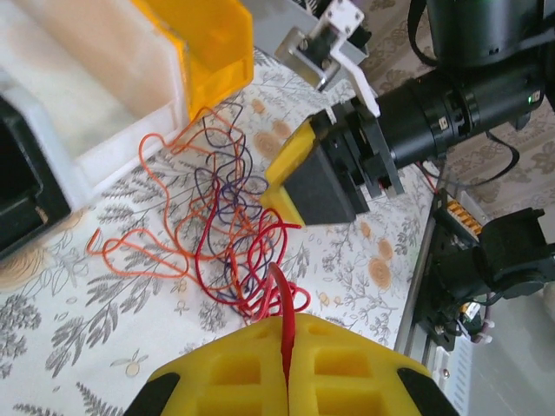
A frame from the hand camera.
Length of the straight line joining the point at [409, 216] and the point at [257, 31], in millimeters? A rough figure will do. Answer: 339
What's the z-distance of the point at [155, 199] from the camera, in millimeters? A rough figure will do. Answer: 274
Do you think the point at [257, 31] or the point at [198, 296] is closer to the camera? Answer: point at [198, 296]
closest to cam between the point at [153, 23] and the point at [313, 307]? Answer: point at [153, 23]
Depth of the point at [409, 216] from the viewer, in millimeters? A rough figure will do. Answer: 513
